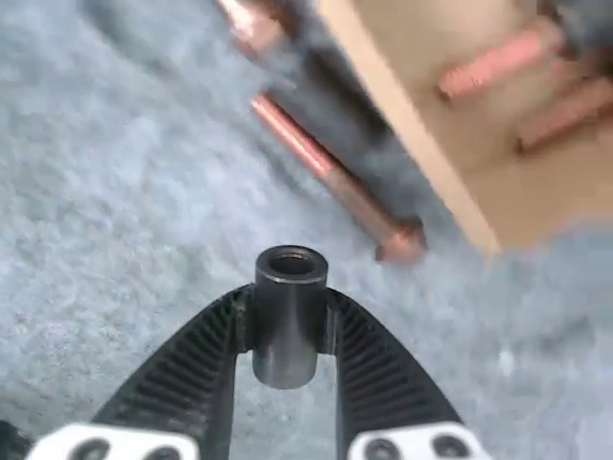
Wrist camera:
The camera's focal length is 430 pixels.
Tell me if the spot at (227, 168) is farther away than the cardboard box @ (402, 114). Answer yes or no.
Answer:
Yes
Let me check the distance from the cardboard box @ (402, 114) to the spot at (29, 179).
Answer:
About 13.1 centimetres
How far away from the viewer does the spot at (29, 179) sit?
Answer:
About 15.0 centimetres
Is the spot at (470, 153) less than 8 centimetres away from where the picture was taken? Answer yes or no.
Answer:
No
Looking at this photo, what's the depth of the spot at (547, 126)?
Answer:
About 12.8 centimetres
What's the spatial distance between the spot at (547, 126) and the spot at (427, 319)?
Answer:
About 8.1 centimetres
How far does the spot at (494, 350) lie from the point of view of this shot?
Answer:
About 17.3 centimetres
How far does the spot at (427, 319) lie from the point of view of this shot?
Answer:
About 16.9 centimetres
